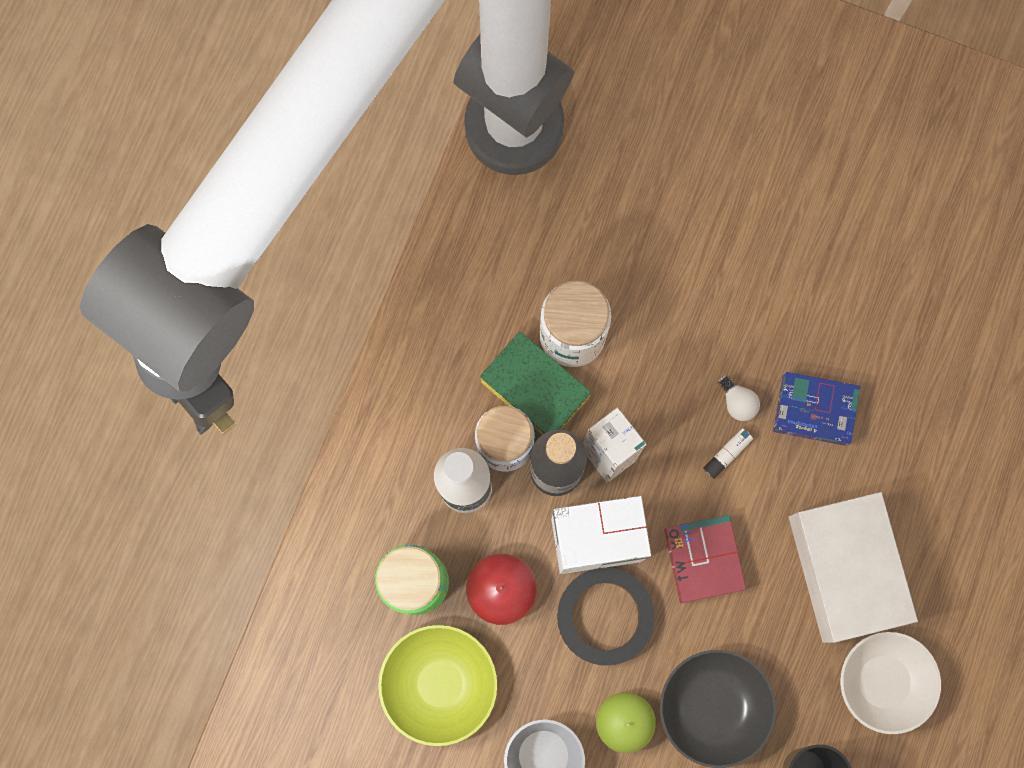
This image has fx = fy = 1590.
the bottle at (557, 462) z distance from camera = 162 cm
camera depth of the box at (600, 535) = 168 cm
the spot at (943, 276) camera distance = 188 cm
